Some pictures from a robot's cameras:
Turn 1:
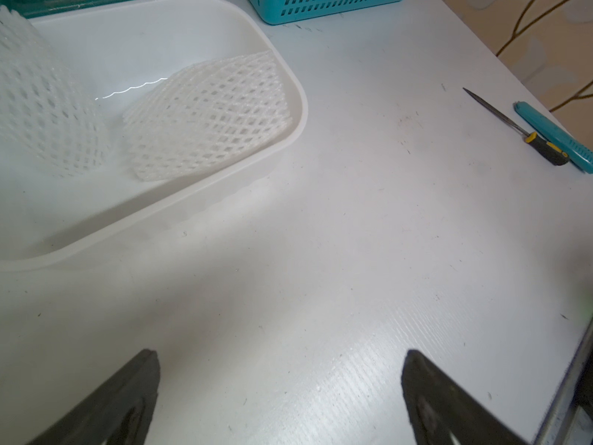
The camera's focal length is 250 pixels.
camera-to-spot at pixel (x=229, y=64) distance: 19.0 cm
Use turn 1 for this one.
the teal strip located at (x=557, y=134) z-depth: 39.4 cm
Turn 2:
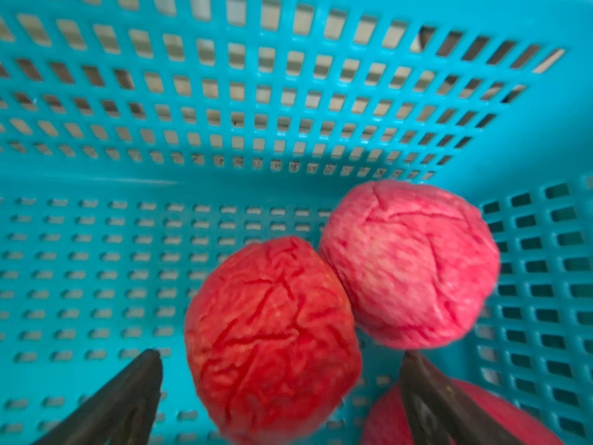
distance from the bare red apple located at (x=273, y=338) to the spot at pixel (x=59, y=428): 5.6 cm
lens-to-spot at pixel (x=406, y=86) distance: 10.4 cm
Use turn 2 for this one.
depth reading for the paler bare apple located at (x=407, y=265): 9.2 cm
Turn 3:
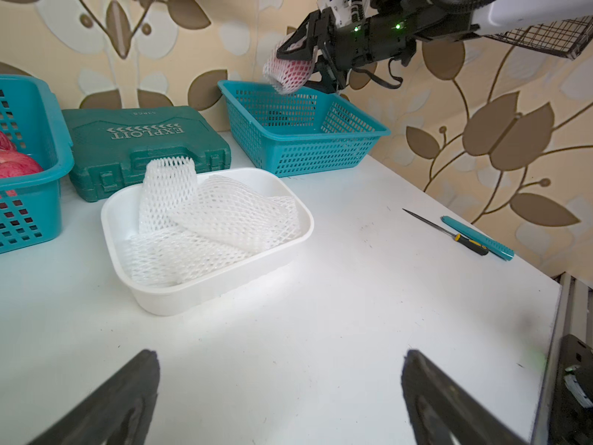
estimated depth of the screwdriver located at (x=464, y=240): 53.0 cm
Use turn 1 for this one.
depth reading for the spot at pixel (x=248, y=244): 22.0 cm
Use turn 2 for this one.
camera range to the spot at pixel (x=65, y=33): 7.5 cm
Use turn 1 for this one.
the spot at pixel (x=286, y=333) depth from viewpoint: 20.6 cm
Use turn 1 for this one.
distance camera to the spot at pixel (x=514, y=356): 26.1 cm
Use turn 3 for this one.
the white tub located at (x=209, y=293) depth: 28.0 cm
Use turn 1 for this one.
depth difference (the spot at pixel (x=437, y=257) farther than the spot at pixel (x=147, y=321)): 9.5 cm
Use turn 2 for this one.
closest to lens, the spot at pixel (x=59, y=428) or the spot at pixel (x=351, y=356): the spot at pixel (x=59, y=428)
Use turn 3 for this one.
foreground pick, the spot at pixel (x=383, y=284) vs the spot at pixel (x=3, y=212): the spot at pixel (x=3, y=212)
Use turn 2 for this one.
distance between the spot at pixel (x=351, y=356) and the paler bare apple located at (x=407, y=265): 3.6 cm
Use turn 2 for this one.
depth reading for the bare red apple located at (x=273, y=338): 7.8 cm
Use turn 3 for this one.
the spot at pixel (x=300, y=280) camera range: 35.3 cm
